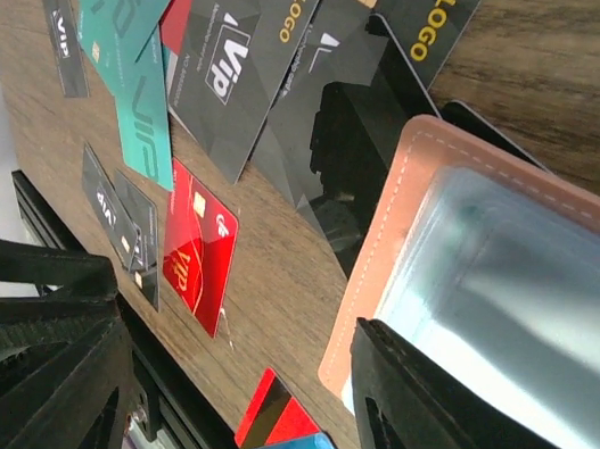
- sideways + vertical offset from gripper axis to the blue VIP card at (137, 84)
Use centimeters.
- Left by 5.2 centimeters, then up by 2.3 centimeters.
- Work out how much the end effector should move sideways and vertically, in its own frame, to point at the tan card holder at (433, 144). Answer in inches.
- Right by 1.7 inches, then up by 1.5 inches.
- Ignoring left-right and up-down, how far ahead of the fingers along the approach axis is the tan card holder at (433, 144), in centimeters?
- Roughly 2.2 centimeters.
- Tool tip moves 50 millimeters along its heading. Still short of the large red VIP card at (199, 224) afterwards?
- Yes.
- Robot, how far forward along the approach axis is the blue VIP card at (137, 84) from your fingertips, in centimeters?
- Roughly 14.9 centimeters.
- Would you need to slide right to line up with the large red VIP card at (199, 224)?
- No.
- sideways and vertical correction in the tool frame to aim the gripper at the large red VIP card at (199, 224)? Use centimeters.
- Left by 2.0 centimeters, then down by 3.6 centimeters.
